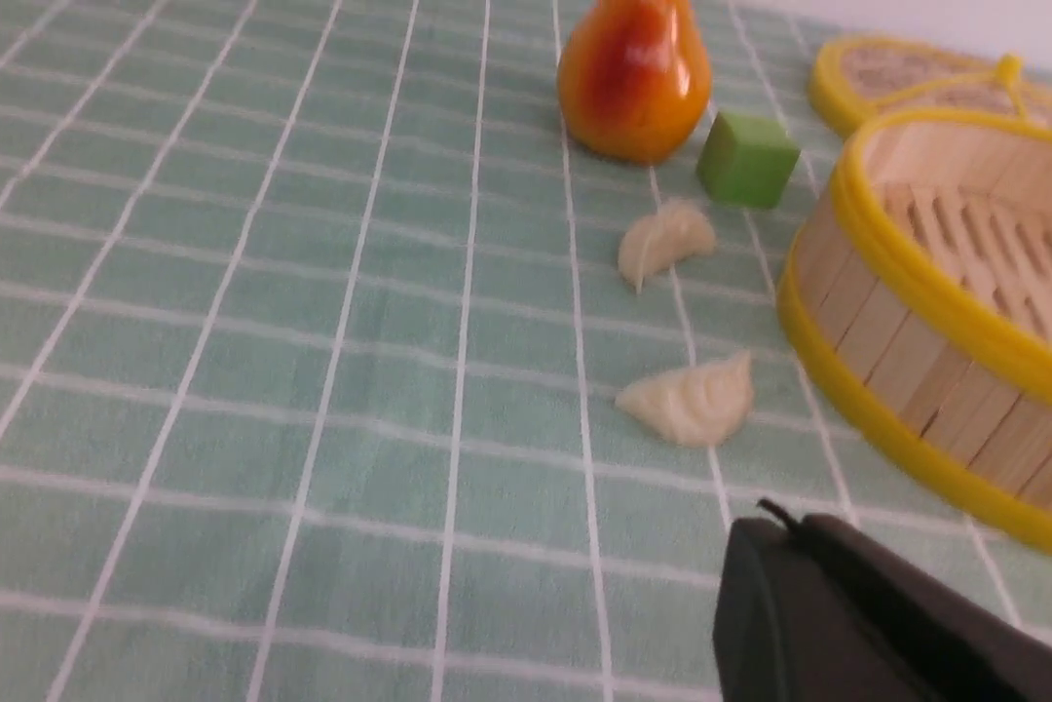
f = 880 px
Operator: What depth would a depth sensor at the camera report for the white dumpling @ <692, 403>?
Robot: about 32.7 centimetres
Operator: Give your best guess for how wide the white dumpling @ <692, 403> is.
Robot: about 2.9 centimetres
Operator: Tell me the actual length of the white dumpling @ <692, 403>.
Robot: about 4.7 centimetres
